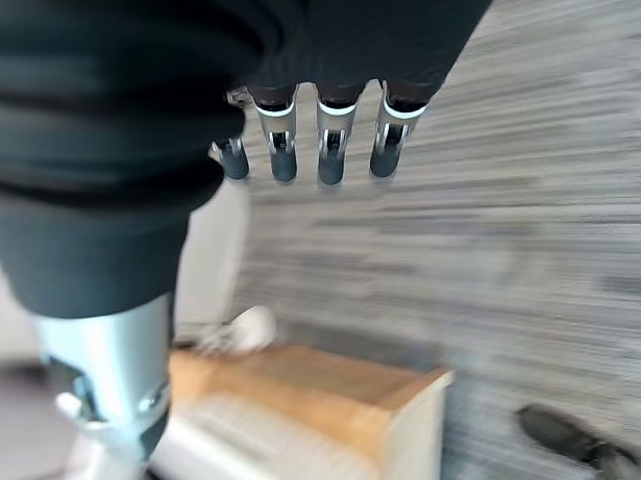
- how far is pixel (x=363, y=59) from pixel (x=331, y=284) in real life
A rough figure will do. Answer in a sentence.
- The Euclidean distance from pixel (x=331, y=284) to pixel (x=363, y=59) measures 78 centimetres.
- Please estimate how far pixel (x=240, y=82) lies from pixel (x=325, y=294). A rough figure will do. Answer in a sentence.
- The direct distance between pixel (x=240, y=82) and pixel (x=325, y=294) works out to 80 centimetres.
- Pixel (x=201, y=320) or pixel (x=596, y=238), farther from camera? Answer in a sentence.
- Of pixel (x=201, y=320) and pixel (x=596, y=238), the one sitting further away is pixel (x=201, y=320).
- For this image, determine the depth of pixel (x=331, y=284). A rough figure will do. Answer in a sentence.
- In this image, the depth of pixel (x=331, y=284) is roughly 84 centimetres.
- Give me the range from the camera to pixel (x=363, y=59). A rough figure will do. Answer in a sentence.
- Pixel (x=363, y=59) lies at roughly 7 centimetres from the camera.
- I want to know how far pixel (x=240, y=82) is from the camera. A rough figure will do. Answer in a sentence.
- The z-distance from the camera to pixel (x=240, y=82) is 6 centimetres.
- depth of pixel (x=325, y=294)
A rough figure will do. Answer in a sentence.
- From where the picture was taken, pixel (x=325, y=294) is about 84 centimetres away.
